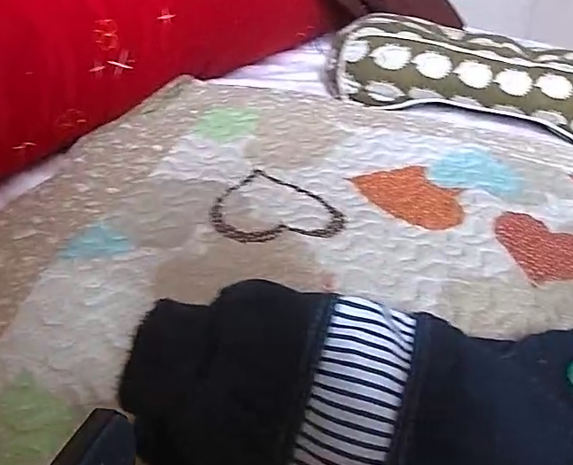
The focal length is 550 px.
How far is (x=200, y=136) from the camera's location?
0.532 metres

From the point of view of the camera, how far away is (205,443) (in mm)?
190

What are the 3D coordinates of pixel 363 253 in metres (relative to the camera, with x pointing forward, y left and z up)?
(0.366, -0.052, -0.014)

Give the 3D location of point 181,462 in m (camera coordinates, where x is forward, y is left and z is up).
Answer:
(0.191, 0.042, -0.086)

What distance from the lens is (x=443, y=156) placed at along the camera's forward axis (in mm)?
510

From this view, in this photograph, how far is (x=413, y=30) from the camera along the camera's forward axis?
633 millimetres

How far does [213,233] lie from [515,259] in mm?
214

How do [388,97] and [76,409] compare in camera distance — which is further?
[388,97]

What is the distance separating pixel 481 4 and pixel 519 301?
1.865 meters

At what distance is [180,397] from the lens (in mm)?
201

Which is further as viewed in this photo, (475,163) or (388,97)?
(388,97)

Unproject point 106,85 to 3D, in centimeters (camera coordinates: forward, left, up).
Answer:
(49.4, 17.6, 14.1)

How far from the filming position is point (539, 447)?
0.655ft

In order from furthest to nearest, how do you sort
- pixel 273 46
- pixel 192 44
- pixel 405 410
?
pixel 273 46 > pixel 192 44 > pixel 405 410

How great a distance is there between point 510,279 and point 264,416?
21.1cm

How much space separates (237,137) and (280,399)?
362 millimetres

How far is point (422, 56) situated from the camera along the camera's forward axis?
61.6 cm

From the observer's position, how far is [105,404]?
24.3 cm

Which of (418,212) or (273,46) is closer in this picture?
(418,212)

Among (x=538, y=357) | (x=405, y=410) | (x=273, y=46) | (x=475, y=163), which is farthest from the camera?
(x=273, y=46)

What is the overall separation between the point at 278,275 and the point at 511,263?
0.161m

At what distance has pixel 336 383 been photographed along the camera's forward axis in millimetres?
224

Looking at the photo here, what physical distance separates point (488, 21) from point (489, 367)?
196.5cm
